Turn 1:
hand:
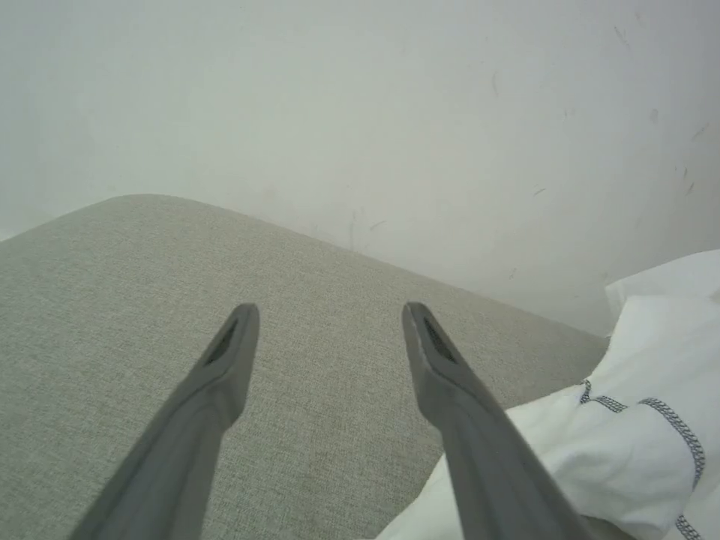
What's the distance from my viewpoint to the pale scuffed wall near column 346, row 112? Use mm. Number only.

507

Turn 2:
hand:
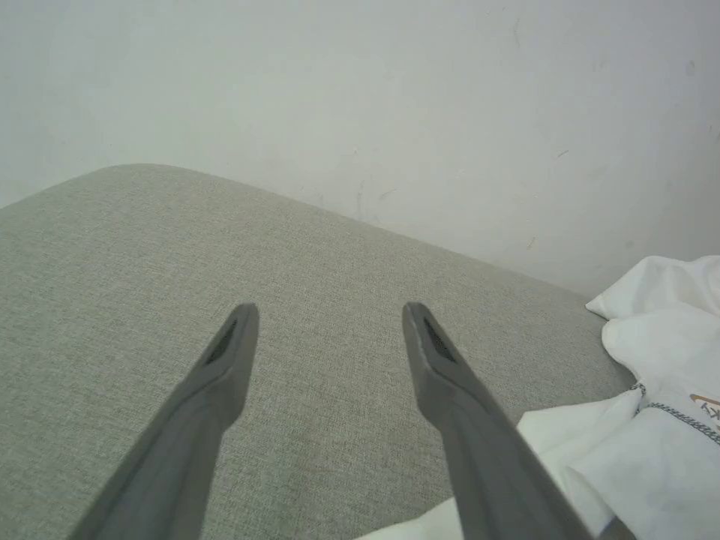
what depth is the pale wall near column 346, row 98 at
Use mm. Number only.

482

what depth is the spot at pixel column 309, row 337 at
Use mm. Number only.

231

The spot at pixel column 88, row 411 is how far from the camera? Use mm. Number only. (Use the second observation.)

162

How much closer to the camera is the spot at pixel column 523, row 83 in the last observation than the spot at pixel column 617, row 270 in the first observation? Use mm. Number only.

111

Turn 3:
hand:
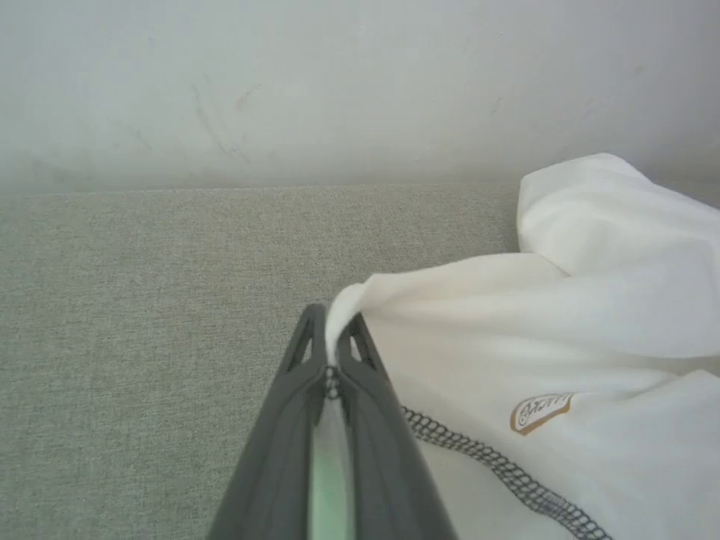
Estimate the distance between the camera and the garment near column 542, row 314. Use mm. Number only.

190

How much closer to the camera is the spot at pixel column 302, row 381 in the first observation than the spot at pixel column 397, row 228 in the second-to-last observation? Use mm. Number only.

329

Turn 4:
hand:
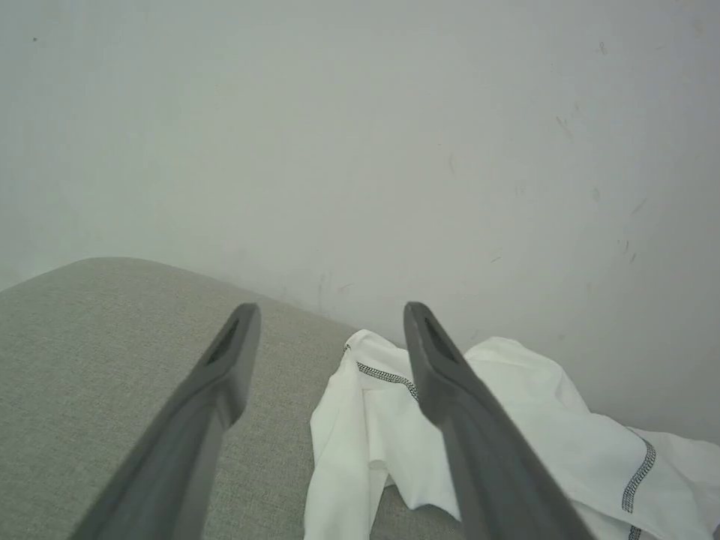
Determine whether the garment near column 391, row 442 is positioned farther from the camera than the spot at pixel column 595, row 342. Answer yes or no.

No.

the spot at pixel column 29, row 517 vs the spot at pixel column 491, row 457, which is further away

spot at pixel column 29, row 517

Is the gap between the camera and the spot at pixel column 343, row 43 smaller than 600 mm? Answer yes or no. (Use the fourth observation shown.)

Yes.

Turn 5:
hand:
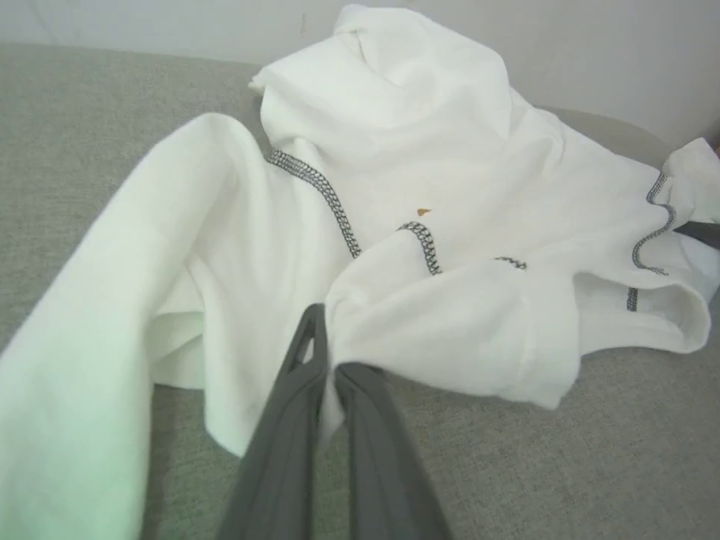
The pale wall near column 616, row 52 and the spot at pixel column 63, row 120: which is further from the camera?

pale wall near column 616, row 52

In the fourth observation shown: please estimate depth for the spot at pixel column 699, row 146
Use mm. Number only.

472

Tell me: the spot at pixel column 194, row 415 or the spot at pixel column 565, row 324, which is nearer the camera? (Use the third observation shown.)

spot at pixel column 194, row 415

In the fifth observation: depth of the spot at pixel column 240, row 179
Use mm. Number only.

147

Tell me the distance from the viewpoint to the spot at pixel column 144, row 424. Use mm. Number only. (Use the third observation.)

155

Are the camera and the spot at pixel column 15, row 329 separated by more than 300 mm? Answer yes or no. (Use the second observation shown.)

No.

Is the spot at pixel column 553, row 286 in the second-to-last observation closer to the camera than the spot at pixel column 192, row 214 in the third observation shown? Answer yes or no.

No.

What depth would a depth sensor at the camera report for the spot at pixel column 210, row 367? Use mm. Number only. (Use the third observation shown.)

174

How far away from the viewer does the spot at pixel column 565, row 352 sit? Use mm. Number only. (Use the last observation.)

118

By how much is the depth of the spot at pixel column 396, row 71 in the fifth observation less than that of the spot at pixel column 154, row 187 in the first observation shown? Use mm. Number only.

366

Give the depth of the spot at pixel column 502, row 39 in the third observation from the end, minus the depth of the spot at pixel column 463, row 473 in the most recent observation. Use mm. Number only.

128

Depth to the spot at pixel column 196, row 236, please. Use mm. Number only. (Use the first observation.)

376

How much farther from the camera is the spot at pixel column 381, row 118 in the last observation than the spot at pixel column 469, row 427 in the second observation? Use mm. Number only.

146

